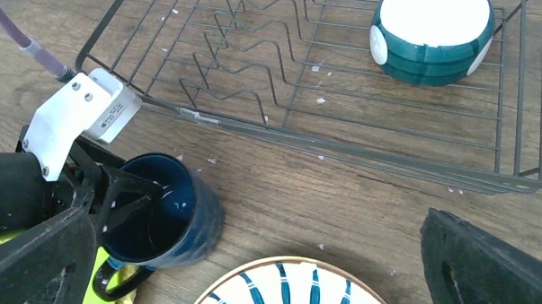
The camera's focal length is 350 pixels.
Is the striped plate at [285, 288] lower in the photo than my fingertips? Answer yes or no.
Yes.
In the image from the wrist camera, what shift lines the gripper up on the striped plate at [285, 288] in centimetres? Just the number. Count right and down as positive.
+2.3, +18.4
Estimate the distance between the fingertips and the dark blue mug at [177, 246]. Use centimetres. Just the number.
19.4
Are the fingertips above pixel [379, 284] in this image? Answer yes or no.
Yes.
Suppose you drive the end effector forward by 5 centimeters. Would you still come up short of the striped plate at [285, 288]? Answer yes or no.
Yes.
